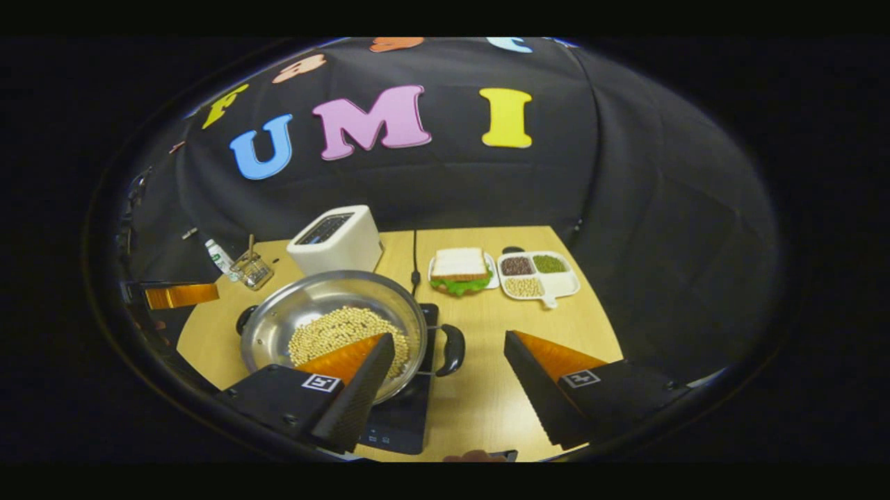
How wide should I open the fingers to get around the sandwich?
I'd say 4.2 inches.

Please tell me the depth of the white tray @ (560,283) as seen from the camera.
Around 13.7 inches.

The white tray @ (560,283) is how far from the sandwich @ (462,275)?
Straight line: 7.4 inches.

